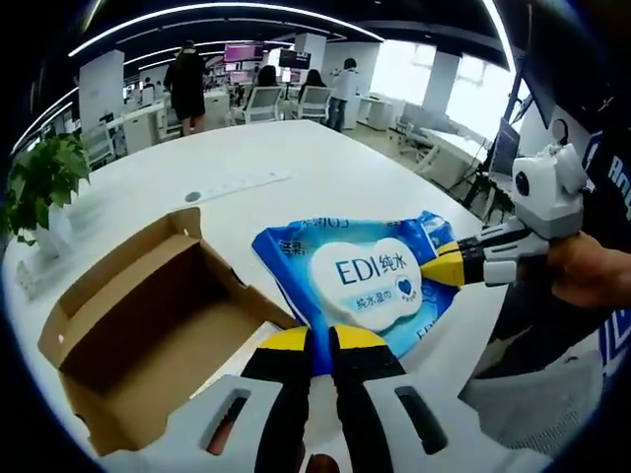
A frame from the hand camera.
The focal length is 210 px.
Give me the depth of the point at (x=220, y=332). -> 21.8 centimetres
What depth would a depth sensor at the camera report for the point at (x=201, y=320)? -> 22.2 centimetres
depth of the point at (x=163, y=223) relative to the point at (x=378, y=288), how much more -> 13.7 centimetres
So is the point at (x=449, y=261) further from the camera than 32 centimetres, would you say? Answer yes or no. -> No
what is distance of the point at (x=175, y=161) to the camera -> 53.7 centimetres
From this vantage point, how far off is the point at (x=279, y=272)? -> 11.7 centimetres
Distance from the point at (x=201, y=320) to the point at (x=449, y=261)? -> 29.1 centimetres
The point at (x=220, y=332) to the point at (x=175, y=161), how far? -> 60.8 centimetres
